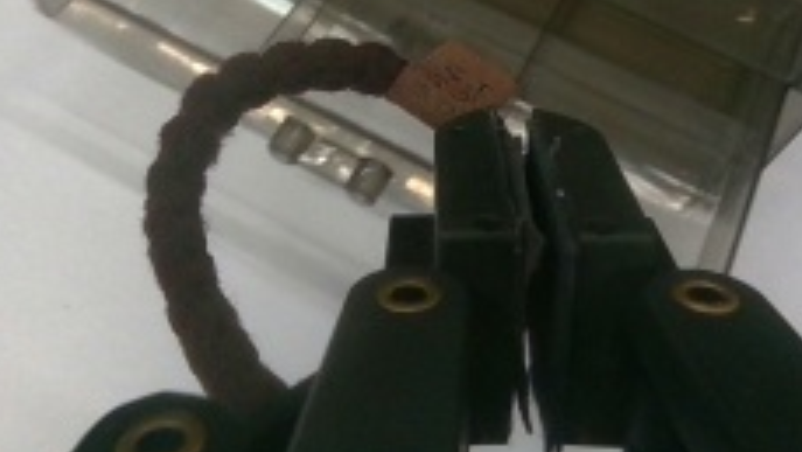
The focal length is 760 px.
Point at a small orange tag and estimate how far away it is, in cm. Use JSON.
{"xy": [450, 85], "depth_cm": 12.7}
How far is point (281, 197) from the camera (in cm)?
25.7
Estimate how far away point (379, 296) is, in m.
0.07
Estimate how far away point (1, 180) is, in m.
0.25
